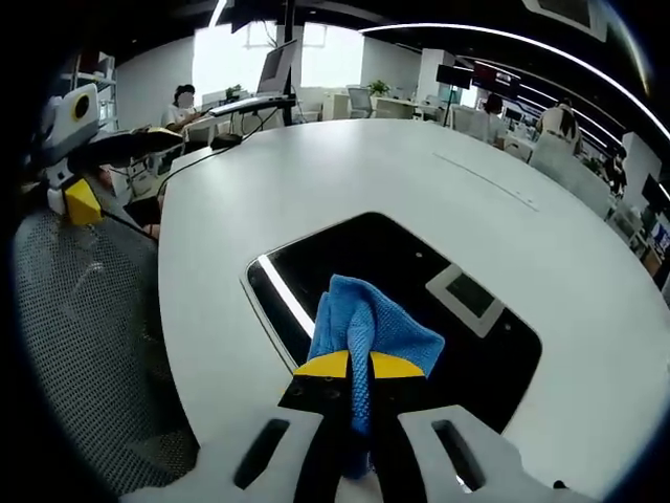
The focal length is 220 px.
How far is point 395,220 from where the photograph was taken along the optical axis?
242 mm

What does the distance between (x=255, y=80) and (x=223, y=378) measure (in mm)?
4829

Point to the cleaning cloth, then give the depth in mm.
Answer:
(367, 325), 119 mm

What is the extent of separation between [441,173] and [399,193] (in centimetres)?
15.3

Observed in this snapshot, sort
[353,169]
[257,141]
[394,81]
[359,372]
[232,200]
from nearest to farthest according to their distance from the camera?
[359,372] < [232,200] < [353,169] < [257,141] < [394,81]

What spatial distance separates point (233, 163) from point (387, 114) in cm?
402.9

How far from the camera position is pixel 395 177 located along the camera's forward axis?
336 mm

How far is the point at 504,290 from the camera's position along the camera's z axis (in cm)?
17.0

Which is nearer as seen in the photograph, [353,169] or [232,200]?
[232,200]

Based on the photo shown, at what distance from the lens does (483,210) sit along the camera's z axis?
0.930 ft

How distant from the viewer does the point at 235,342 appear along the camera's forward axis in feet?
0.42

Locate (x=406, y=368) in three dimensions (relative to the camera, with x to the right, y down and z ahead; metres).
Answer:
(0.027, 0.052, 0.086)

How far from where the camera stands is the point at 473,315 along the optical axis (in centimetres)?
14.6

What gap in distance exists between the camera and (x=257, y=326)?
140mm

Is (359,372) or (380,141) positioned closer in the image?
(359,372)

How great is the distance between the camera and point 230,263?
182 mm

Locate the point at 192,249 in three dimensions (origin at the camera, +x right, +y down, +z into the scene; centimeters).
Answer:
(-16.6, -0.2, 19.1)

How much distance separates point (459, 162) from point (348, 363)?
525 millimetres

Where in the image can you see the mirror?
(419, 284)
